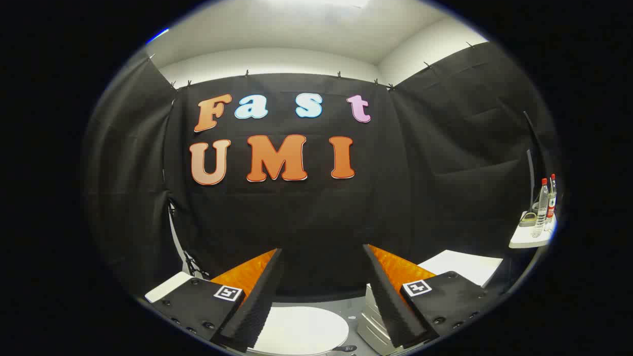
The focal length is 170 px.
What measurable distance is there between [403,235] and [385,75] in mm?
3134

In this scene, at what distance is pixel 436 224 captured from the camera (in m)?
0.974

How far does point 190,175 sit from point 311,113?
1074 millimetres

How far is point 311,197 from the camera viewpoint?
1.118 m

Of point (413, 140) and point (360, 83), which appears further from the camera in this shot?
point (360, 83)

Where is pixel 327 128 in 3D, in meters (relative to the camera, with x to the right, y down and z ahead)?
(0.078, -0.423, 1.200)

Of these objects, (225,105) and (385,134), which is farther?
(385,134)

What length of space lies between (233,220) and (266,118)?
0.870m

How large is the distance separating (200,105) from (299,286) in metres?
1.897

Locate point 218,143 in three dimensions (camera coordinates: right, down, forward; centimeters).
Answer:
(-69.8, -28.9, 102.4)

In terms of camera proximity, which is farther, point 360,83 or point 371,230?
point 360,83

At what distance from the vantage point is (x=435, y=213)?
1.000 meters

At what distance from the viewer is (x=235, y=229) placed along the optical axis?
1027 mm

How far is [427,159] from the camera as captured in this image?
1086mm

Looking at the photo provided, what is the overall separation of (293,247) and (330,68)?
10.279ft

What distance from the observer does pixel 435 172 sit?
3.339 feet

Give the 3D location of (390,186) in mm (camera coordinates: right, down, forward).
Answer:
(572, 77, 1207)

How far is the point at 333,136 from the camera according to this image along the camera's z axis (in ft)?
3.930

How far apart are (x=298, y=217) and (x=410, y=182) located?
0.946 meters

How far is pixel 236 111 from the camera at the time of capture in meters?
1.086

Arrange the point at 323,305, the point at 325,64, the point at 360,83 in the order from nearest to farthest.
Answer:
1. the point at 323,305
2. the point at 360,83
3. the point at 325,64

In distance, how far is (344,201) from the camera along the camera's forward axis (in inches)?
45.41

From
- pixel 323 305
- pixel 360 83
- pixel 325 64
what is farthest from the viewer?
pixel 325 64
